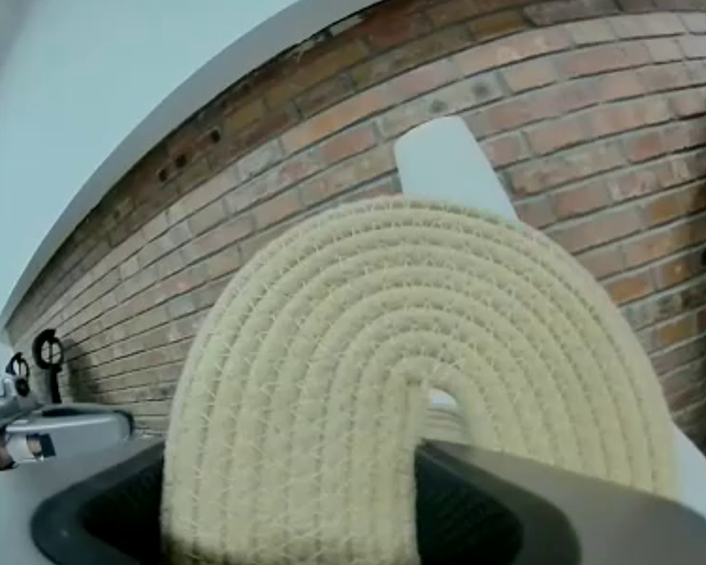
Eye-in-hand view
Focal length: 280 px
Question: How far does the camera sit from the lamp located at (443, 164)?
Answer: 38.1 centimetres.

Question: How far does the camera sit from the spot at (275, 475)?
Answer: 7.0 centimetres.

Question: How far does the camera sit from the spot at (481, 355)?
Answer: 9.6 centimetres.

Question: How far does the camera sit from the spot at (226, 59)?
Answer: 43.5 centimetres.

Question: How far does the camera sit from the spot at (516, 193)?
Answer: 48.8 centimetres.

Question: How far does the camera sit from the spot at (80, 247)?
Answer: 77.1 centimetres.

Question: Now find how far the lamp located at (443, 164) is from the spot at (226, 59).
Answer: 44.4 centimetres.

